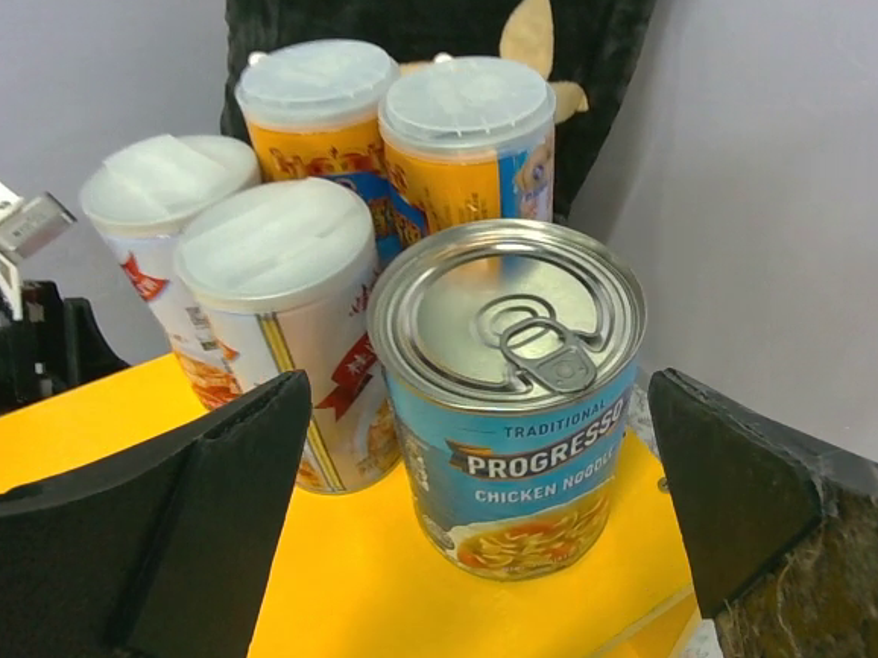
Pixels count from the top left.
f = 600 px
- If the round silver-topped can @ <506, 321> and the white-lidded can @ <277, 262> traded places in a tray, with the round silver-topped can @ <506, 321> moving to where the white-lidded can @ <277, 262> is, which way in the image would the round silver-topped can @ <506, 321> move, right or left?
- Left
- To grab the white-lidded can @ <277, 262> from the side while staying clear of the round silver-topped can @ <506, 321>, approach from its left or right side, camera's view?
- Left
